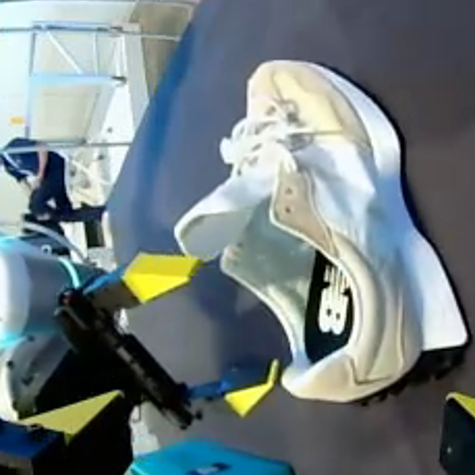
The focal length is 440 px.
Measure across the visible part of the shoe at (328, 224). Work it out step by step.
Actual size: about 13.9 cm
Edge pixels: (233, 279), (402, 182)
Size in the image = sqrt((402 - 233)^2 + (279 - 182)^2) = 195 px
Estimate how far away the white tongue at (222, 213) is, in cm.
28.7
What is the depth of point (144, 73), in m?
3.139
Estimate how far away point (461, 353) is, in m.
0.285
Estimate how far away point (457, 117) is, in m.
0.272
